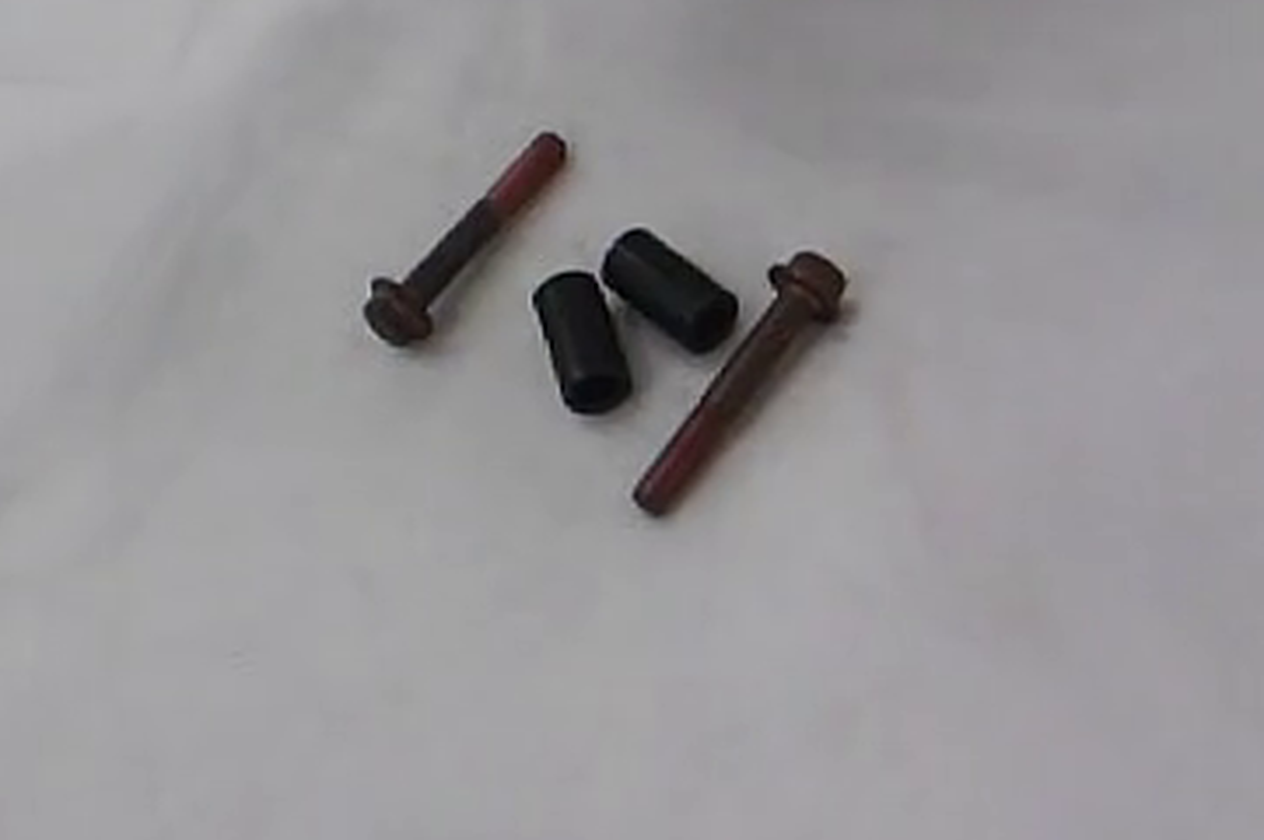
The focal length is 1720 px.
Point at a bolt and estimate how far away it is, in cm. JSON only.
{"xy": [397, 306], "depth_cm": 45.5}
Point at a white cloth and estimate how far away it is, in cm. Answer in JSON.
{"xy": [19, 680], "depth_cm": 45.2}
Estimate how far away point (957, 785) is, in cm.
36.3
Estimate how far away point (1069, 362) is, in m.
0.402
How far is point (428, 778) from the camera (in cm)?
40.1
